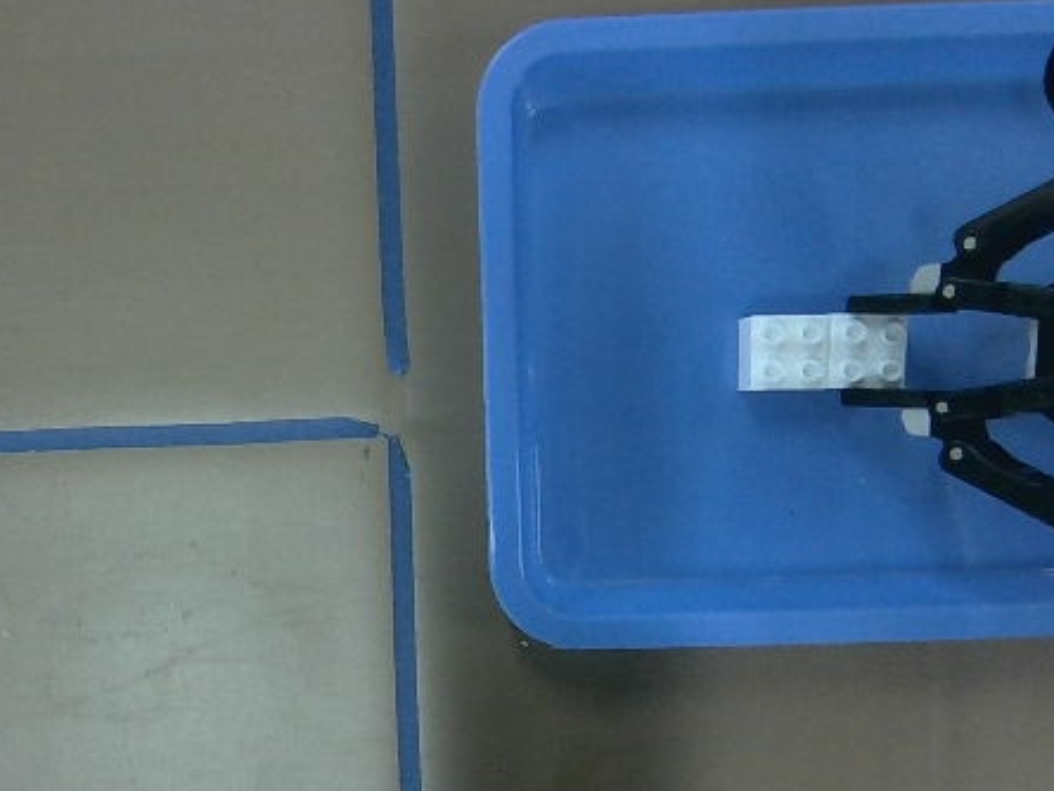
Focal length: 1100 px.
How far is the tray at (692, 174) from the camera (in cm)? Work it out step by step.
True size ≈ 26.1 cm
Opposite edges: (783, 12), (806, 640)
Size in the image = √((806 − 783)² + (640 − 12)²) = 628 px
Depth = focal length × true size ÷ size in the image = 1100 × 26.1 ÷ 628 = 45.7 cm
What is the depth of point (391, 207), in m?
0.497
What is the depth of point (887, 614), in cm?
46.2
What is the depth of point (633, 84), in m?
0.482
